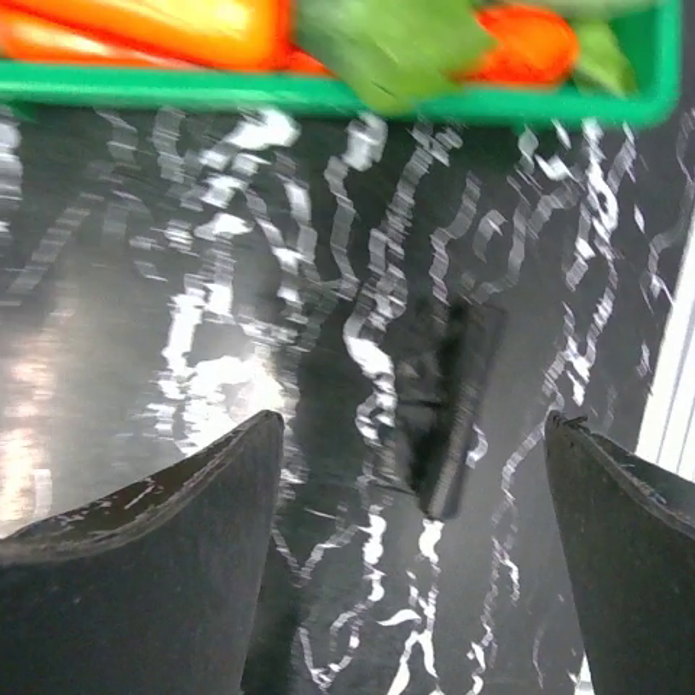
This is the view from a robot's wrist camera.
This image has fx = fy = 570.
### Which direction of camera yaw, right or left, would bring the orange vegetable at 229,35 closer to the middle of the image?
left

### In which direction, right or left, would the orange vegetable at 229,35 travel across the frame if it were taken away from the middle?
left

